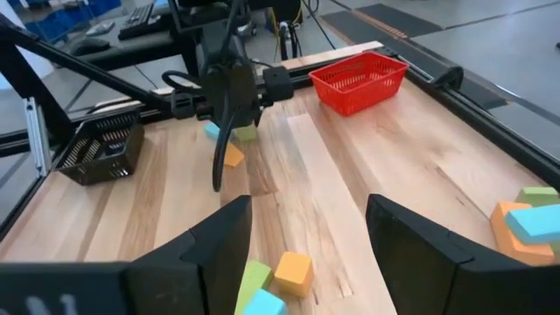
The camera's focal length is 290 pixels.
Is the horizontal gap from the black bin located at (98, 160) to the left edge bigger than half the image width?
No.
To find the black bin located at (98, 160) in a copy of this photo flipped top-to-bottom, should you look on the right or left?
Left.
